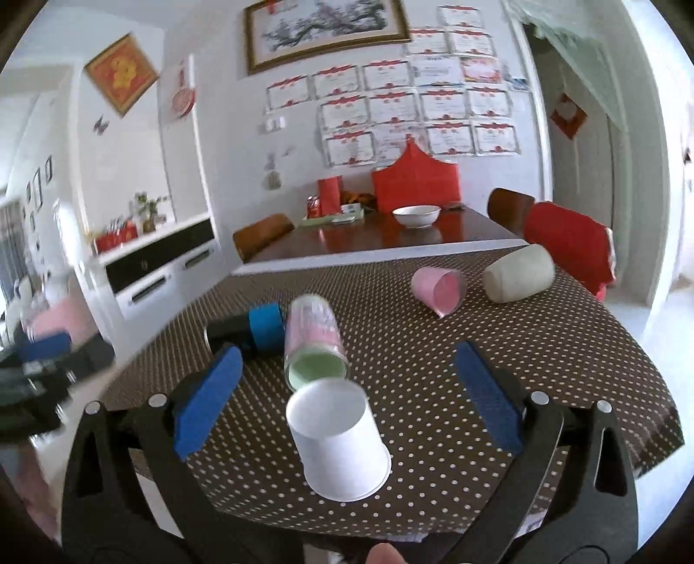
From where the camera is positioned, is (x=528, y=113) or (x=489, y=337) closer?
(x=489, y=337)

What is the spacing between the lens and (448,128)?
123.6 centimetres

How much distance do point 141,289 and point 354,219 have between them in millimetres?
1088

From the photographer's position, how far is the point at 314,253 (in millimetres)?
789

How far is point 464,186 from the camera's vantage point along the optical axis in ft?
4.377

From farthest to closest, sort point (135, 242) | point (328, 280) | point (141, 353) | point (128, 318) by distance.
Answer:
1. point (135, 242)
2. point (128, 318)
3. point (328, 280)
4. point (141, 353)

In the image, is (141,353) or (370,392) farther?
(141,353)

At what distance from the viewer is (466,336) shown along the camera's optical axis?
32.3cm

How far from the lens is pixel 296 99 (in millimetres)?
1288

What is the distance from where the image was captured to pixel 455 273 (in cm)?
37.1

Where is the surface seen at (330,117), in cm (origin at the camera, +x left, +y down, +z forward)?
(9.7, -82.8, 130.9)

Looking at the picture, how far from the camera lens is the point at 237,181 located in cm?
151.8

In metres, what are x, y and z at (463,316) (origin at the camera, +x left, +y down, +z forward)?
(-0.169, 0.072, 0.362)

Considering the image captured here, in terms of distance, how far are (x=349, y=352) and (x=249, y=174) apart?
1469 mm

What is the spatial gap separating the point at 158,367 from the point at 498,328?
1.700ft

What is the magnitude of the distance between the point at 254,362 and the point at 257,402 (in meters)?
0.083

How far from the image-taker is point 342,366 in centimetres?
26.1
